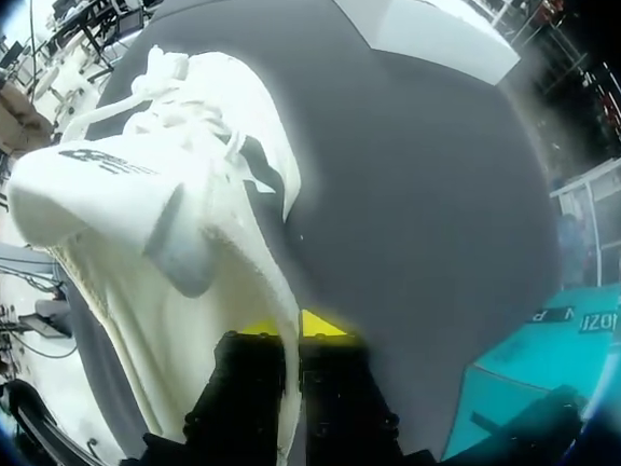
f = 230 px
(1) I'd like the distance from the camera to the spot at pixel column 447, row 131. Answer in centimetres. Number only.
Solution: 20.6
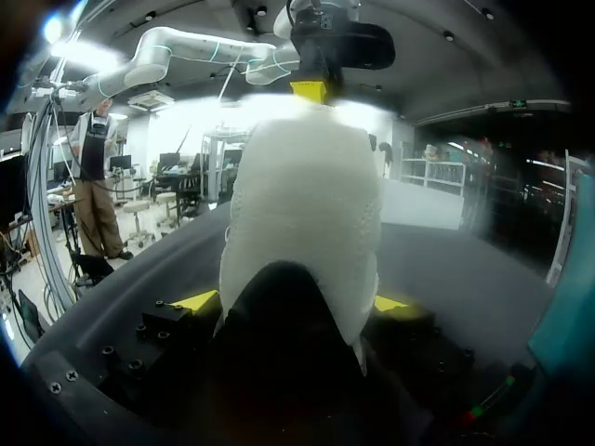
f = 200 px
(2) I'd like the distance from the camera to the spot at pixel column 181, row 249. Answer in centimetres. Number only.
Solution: 21.1
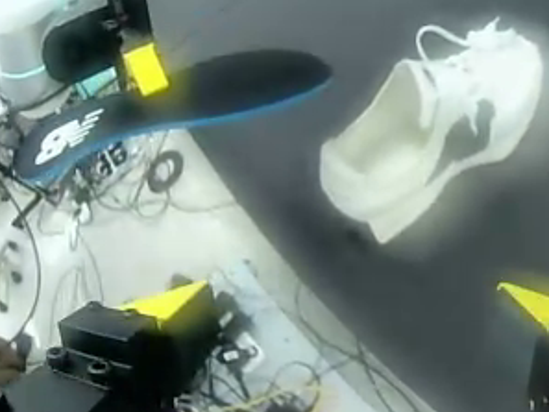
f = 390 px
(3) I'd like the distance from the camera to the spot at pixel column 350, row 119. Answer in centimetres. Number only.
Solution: 45.2
